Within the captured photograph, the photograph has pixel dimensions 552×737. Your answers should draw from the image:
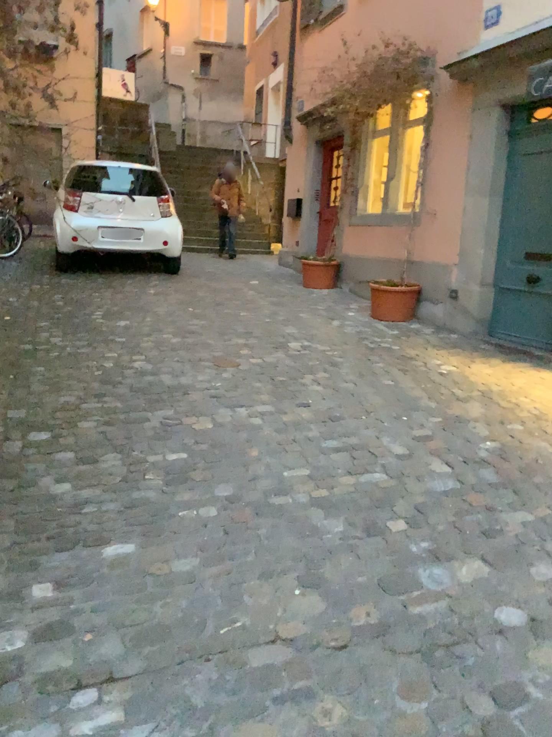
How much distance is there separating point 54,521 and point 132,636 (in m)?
0.76

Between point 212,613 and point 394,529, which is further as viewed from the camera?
point 394,529

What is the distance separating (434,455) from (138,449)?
1.47 m

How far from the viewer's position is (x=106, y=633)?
1746 mm

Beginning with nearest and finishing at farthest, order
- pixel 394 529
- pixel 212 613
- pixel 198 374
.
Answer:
1. pixel 212 613
2. pixel 394 529
3. pixel 198 374

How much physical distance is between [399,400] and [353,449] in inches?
33.0

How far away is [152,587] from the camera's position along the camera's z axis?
1962 mm

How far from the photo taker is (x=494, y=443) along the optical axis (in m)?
3.20

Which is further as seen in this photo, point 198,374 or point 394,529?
point 198,374

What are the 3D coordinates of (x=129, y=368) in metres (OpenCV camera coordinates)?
(-1.00, 0.06, 4.16)

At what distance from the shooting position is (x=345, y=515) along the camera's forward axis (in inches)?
96.3

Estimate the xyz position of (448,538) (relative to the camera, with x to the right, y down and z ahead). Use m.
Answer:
(0.66, 0.68, 2.31)

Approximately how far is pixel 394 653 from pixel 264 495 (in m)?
0.99

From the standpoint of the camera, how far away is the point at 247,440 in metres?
3.13

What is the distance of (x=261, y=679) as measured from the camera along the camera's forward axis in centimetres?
160

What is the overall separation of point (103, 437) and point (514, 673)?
2131 mm

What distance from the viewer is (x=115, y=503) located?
8.11 feet

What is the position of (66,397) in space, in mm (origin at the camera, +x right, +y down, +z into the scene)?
(-1232, 218, 3586)

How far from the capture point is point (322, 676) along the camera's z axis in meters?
1.62

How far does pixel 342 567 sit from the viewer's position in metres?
2.11

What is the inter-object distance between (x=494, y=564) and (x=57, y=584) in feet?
4.91

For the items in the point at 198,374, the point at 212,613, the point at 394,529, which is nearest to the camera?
the point at 212,613
